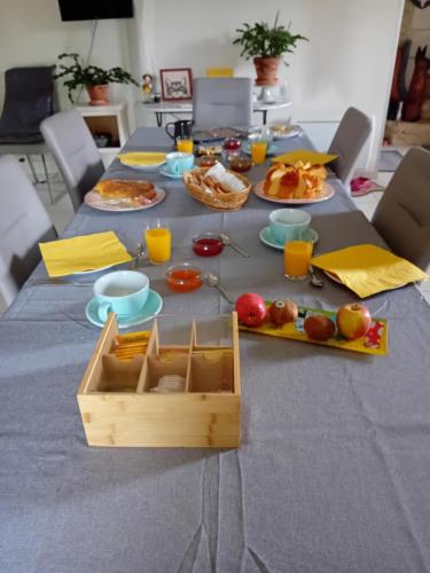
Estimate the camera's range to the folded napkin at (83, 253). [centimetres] 158.9 cm
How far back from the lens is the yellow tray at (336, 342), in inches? 50.9 in
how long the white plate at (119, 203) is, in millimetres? 220 mm
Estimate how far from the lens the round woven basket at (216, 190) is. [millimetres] 1839 mm
